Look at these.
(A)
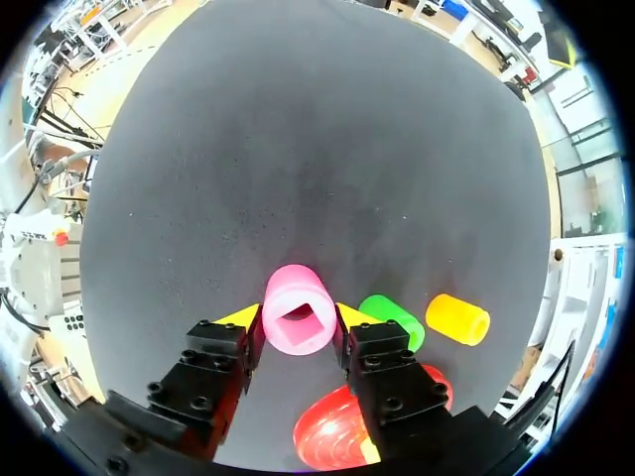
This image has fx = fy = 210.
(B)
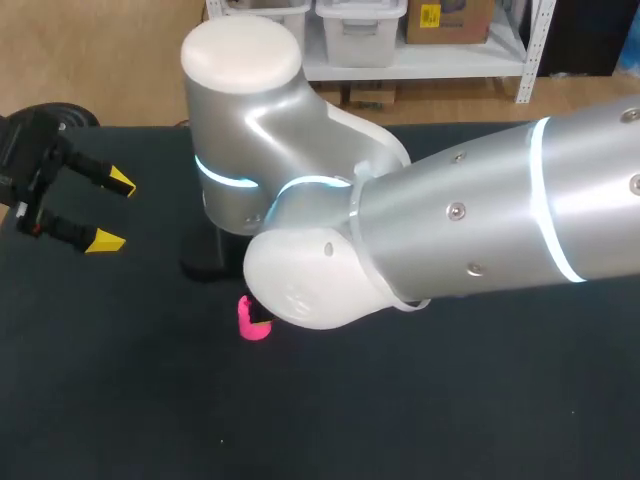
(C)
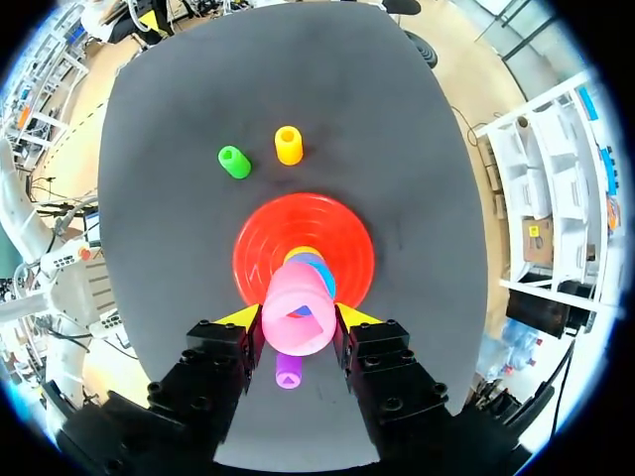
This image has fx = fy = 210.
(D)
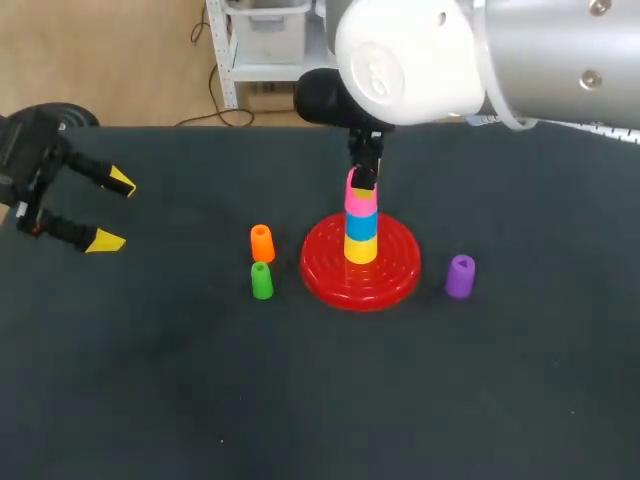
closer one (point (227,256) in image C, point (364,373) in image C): point (364,373) in image C
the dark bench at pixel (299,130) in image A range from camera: 144 millimeters
